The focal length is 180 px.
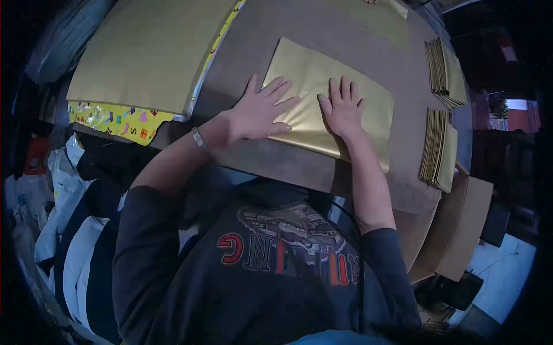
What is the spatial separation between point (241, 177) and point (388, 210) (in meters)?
0.341

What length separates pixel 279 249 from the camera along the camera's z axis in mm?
185

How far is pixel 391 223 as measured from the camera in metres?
0.277

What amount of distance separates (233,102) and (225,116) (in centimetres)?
6.8

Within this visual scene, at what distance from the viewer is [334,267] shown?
184 mm

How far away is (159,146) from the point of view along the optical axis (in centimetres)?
31.7

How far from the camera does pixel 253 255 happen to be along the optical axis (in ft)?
0.575

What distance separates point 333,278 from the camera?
0.172 metres

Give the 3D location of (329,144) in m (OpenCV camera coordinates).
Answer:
(0.115, -0.062, 0.370)

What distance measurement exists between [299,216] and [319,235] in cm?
7.2

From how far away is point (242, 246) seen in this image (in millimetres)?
177

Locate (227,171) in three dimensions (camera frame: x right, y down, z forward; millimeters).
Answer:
(-122, -4, 429)

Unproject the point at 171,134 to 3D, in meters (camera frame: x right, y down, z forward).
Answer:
(-0.223, -0.082, 0.322)

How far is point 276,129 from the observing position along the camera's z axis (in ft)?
1.123

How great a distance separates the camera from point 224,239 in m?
0.180

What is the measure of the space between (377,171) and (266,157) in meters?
0.231
